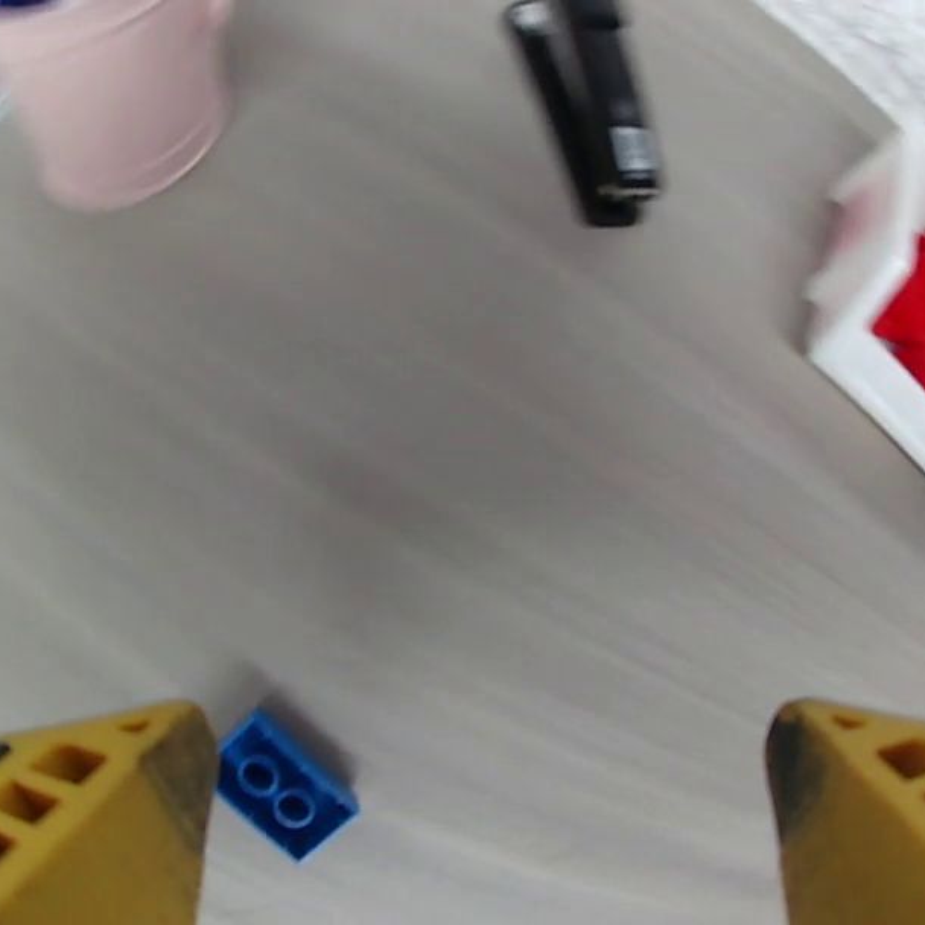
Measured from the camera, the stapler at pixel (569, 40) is 24.1 cm away.
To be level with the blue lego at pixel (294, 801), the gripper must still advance 4.7 cm.
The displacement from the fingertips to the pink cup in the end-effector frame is 12.3 cm to the left, 11.9 cm up and 13.7 cm forward.
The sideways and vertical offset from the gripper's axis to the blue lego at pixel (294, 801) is 6.4 cm to the left and 10.5 cm down.
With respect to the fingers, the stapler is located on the right.
